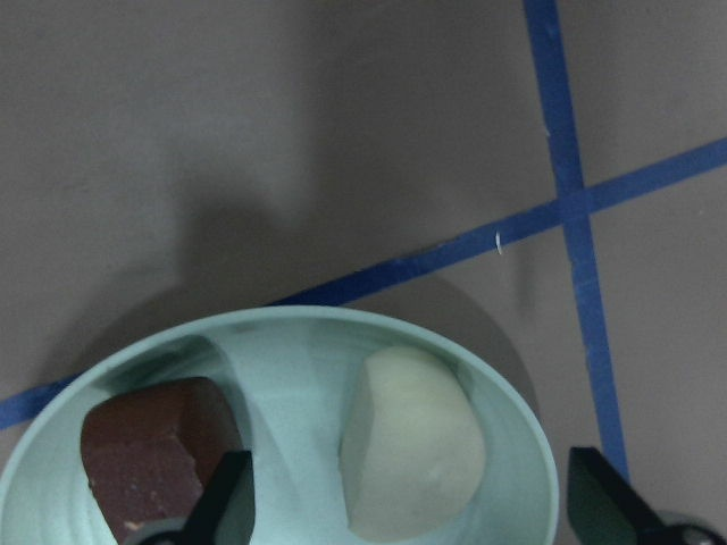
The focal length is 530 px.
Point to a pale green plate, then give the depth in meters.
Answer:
(294, 353), 0.181 meters

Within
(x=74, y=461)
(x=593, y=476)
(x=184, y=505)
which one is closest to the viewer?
(x=593, y=476)

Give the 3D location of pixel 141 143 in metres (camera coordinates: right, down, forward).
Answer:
(-0.067, -0.038, 0.155)

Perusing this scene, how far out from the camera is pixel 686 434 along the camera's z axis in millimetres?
231

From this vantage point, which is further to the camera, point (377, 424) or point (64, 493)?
point (64, 493)

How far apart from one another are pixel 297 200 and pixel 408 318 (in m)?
0.059

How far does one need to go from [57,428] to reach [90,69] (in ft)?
0.356

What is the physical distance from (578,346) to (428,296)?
0.217 ft

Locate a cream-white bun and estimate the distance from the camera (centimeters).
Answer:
(410, 437), 15.7 centimeters

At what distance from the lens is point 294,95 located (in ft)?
0.514

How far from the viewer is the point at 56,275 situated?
0.544ft

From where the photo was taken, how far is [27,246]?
16.2cm

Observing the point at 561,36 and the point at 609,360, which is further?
the point at 609,360

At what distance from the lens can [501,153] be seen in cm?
17.2

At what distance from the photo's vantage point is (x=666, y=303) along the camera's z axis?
20.4cm

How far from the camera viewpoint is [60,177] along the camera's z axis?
0.156 metres

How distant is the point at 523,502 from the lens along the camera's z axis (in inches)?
8.09

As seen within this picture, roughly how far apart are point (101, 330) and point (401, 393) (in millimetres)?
102

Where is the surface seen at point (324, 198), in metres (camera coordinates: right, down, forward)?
(-0.014, -0.024, 0.169)

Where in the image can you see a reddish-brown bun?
[158,454]
